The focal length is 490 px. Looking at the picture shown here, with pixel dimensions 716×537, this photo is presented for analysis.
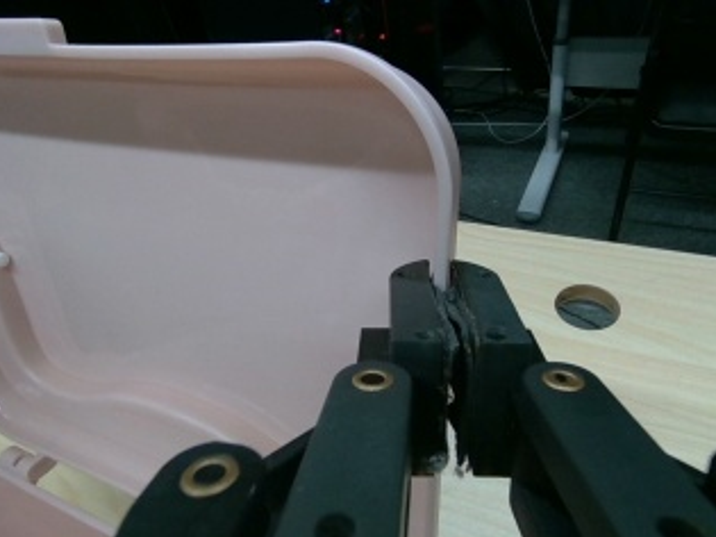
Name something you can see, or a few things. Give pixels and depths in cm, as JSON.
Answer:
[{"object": "lid", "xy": [176, 237], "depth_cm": 17.9}, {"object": "bench", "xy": [710, 340], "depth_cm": 33.8}]

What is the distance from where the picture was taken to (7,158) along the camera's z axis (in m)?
0.197

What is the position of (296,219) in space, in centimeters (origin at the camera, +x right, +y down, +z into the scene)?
(-1.8, -1.4, 14.7)

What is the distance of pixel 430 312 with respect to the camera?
0.275 feet

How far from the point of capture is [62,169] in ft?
0.626

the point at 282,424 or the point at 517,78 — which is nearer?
the point at 282,424

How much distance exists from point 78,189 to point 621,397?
0.331 meters

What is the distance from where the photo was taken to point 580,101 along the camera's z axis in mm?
1699

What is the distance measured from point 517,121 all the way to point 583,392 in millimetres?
1997

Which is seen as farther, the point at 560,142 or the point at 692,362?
the point at 560,142

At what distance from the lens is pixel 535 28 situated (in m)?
1.613

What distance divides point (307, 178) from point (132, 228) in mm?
84

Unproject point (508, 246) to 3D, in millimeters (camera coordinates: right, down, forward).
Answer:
(140, -20, 450)

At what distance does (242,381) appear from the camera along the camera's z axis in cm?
18.2

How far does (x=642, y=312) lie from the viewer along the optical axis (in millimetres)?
367

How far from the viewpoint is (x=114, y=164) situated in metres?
0.181

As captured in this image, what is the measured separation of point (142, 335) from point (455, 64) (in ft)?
7.340

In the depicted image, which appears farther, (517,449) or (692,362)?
(692,362)
